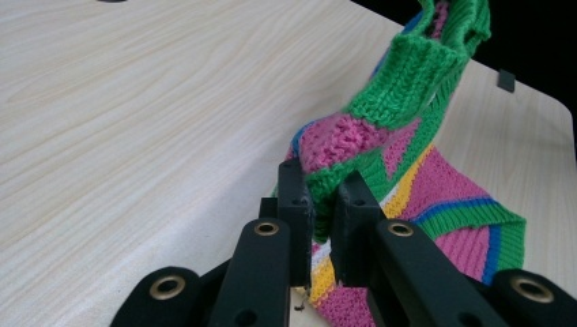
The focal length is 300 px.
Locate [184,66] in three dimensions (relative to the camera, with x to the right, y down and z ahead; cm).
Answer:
(-9.7, -9.1, 27.4)

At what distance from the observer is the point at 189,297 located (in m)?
0.055

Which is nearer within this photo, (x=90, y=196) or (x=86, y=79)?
(x=90, y=196)

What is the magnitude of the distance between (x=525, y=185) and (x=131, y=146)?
0.335 metres

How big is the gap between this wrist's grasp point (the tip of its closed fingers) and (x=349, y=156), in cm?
2.7

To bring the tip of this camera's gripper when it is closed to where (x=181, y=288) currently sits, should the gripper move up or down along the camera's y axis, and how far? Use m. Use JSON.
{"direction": "down", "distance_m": 0.017}

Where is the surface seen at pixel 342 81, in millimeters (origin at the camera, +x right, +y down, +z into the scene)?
(56, -86, 308)

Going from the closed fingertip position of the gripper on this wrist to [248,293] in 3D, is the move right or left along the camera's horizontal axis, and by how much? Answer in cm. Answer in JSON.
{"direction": "left", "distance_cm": 1.7}

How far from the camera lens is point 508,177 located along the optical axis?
0.269 m

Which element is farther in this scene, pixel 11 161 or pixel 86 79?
pixel 86 79

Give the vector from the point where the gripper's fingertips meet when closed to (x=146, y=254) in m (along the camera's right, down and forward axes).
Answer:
(-0.092, 0.045, 0.056)

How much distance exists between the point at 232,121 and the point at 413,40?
0.182 metres

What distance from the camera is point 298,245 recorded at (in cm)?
8.1

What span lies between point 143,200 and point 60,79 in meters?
0.137

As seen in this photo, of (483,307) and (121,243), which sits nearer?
(483,307)

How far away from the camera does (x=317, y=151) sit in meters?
0.092

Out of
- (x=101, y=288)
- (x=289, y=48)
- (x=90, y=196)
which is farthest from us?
(x=289, y=48)

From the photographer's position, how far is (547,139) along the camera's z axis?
0.318 meters

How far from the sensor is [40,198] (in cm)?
17.7

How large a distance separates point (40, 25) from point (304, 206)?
33.1 centimetres

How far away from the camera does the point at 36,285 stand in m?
0.150

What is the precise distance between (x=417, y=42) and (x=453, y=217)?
179mm

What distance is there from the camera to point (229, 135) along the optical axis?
235mm

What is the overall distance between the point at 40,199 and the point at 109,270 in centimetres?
6.5

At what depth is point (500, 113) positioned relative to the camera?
33.0cm

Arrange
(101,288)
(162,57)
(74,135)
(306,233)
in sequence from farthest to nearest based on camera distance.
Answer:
(162,57)
(74,135)
(101,288)
(306,233)

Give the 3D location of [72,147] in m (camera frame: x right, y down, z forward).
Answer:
(-0.148, -0.011, 0.201)
